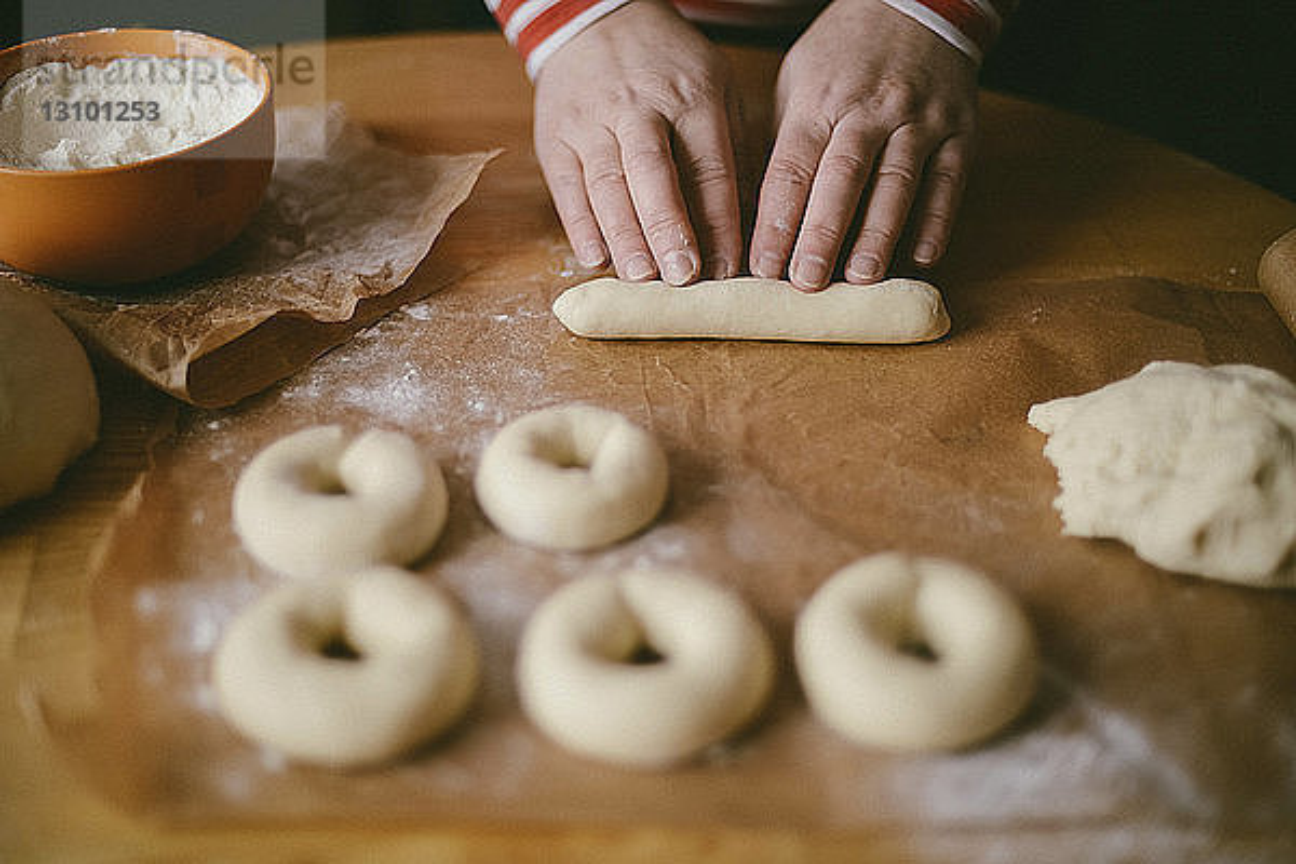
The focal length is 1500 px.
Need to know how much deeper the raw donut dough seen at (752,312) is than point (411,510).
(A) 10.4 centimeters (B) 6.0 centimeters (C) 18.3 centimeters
A

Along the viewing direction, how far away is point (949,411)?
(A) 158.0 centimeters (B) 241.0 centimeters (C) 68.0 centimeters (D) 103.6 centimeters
C

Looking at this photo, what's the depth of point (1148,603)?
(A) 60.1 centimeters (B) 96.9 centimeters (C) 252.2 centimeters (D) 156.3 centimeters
A

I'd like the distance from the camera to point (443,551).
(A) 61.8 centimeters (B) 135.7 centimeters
A

